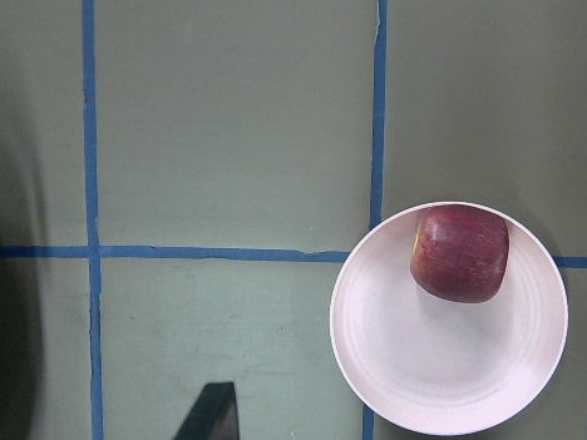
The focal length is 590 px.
Q: sideways move needed to align with the apple? No need to be exact.
A: right by 46 mm
Q: Estimate the camera's range to the apple. No need to be exact.
A: 426 mm
